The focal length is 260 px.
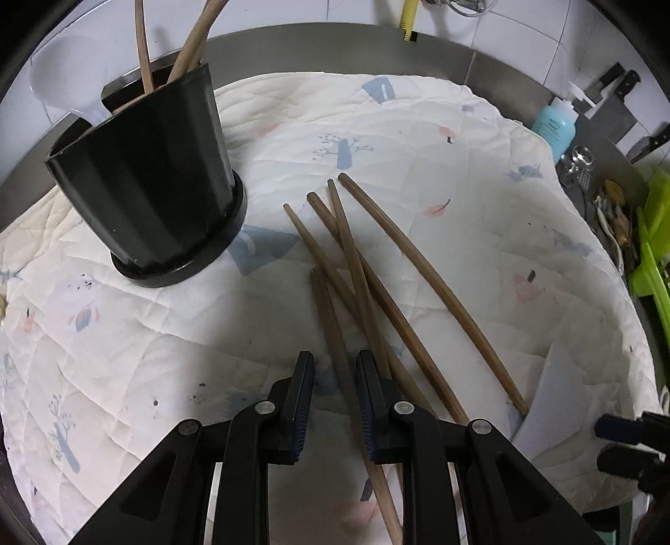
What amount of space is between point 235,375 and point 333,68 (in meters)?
0.34

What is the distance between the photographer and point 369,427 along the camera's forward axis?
0.248ft

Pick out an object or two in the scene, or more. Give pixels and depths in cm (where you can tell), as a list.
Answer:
- tiled wall (481, 29)
- blue bottle (555, 125)
- quilted cloth (481, 138): 24.5 cm
- green rack (653, 251)
- black utensil holder (154, 196): 9.4 cm

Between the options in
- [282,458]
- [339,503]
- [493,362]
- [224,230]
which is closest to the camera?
[282,458]

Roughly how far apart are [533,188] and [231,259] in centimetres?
31.6

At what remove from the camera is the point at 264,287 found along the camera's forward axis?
0.473ft

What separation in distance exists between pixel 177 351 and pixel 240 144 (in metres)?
0.20

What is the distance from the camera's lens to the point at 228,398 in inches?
4.51

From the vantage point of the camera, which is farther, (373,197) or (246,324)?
(373,197)

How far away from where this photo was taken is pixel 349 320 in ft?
0.45

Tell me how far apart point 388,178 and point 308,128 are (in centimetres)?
10.4

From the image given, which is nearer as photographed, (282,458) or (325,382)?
(282,458)

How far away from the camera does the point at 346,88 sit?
0.23 meters

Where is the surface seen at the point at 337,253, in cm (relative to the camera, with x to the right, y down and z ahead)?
(0.1, -2.3, 15.6)

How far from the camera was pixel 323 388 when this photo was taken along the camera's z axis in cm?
12.1

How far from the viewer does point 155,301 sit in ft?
0.44

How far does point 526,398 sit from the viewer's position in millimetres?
118

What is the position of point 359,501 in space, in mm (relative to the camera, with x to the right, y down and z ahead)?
(12, 102, 94)
